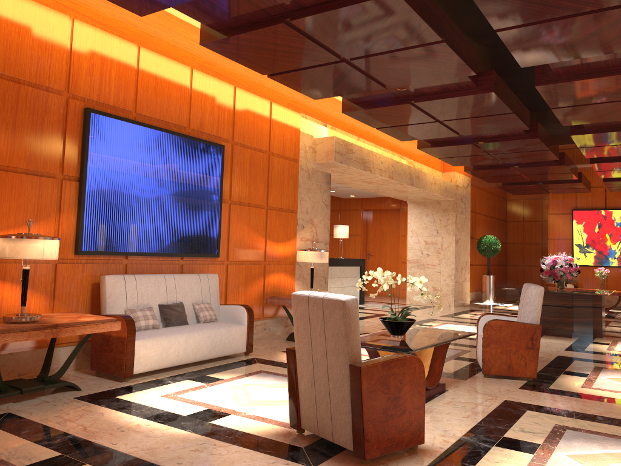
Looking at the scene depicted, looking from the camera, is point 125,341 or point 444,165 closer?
point 125,341

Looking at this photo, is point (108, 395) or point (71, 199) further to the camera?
point (71, 199)

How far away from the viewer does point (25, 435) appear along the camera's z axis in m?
3.41

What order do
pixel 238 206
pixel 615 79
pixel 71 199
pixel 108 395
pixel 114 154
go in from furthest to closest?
pixel 238 206, pixel 615 79, pixel 114 154, pixel 71 199, pixel 108 395

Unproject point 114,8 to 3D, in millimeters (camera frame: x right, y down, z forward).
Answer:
(-2075, -2156, 5701)

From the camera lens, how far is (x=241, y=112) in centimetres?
734

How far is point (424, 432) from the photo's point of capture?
133 inches

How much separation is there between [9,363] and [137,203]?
194 centimetres

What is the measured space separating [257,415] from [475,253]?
533 inches

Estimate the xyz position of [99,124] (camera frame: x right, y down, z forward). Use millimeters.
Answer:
(-2134, -876, 5425)

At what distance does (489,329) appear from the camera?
5517 millimetres

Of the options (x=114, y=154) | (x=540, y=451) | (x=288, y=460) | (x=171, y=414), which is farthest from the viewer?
(x=114, y=154)

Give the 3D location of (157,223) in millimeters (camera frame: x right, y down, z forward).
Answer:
(-1712, 136, 6033)

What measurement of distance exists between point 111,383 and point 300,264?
4.15 m

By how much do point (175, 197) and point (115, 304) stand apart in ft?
4.92

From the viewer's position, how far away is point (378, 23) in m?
4.82

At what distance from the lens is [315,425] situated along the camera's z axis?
135 inches

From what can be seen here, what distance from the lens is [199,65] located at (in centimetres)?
674

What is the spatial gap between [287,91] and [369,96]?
155 cm

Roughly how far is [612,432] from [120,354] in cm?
403

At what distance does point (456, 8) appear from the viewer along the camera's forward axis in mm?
6356

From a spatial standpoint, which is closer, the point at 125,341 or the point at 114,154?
the point at 125,341

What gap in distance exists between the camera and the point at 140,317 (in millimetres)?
5312
